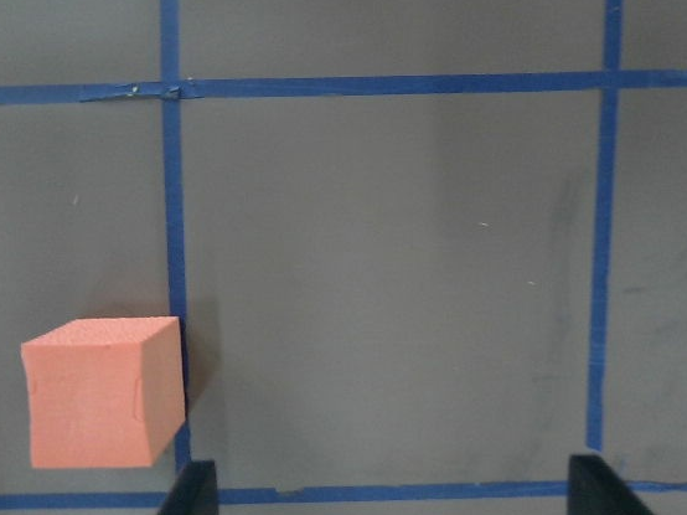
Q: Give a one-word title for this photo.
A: Cube
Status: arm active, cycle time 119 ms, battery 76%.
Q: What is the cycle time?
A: 119 ms
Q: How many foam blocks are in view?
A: one block
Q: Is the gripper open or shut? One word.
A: Open
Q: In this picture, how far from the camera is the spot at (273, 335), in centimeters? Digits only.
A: 33.1
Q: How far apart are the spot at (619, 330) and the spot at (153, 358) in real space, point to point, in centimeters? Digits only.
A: 25.8
